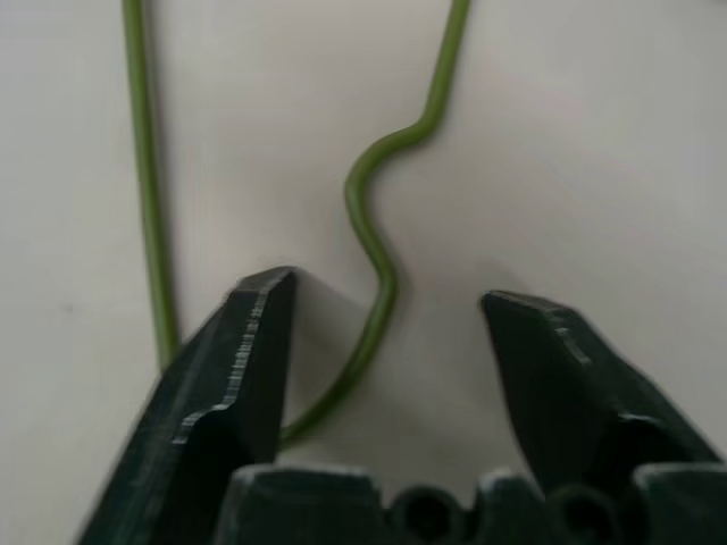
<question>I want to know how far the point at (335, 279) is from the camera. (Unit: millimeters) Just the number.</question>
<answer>102</answer>
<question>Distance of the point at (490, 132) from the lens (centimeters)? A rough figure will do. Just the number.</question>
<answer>11</answer>
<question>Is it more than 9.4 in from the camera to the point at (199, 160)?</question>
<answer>No</answer>
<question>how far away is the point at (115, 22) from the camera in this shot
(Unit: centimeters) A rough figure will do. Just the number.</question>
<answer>10</answer>
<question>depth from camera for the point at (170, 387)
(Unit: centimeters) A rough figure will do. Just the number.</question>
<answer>6</answer>
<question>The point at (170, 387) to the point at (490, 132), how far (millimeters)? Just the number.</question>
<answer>91</answer>
